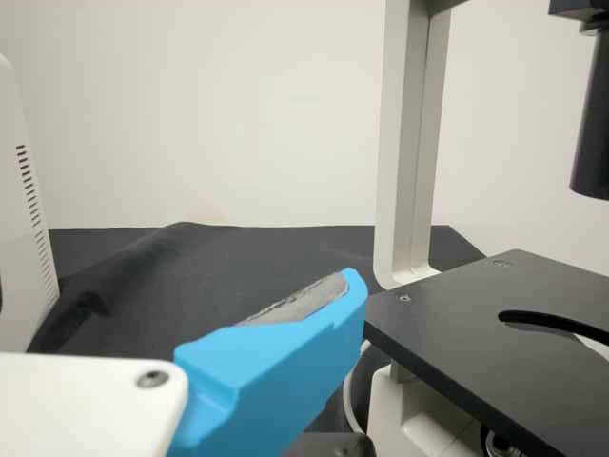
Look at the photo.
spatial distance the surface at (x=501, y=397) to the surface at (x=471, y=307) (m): 0.10
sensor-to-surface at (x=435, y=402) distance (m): 0.32
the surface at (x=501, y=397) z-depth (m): 0.20
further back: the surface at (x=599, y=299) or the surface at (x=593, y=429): surface at (x=599, y=299)
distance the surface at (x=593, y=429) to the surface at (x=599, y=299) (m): 0.16
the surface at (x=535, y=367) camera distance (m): 0.22
